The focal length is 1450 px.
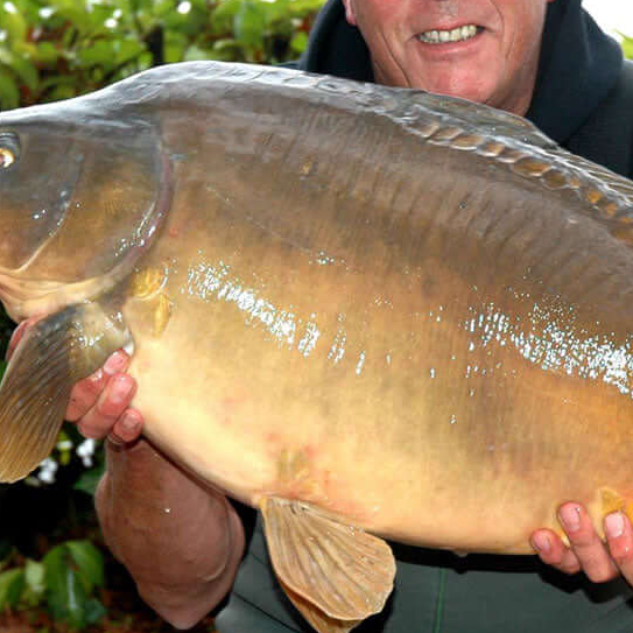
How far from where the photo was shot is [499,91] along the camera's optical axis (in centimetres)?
264

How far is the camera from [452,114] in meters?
2.08

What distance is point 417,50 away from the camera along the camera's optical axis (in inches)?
103

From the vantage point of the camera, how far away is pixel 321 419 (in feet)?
6.28

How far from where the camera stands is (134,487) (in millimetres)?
2395

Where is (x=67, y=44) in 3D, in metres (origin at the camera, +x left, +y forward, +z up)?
(0.78, 4.54, 0.85)

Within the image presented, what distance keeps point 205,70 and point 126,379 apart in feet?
1.55

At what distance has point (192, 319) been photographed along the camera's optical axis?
1932 mm

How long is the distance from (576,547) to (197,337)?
601 mm

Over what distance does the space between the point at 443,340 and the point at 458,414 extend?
10 cm

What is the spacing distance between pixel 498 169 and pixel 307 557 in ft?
1.96

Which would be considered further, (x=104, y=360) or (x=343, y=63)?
(x=343, y=63)

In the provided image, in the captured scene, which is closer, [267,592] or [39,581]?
[267,592]

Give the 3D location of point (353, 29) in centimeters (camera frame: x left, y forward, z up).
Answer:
(-8, 294, 59)

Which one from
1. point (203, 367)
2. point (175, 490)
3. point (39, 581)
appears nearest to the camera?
point (203, 367)

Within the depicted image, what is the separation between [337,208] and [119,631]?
2.90 m

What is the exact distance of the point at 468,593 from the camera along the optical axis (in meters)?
2.41

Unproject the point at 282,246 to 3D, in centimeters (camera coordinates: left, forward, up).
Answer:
(5, 195, 9)

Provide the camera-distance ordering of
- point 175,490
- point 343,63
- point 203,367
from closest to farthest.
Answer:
1. point 203,367
2. point 175,490
3. point 343,63

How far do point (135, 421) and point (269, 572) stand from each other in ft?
1.95

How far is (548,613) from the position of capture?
2.43 metres

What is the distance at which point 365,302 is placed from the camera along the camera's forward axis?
1945 mm
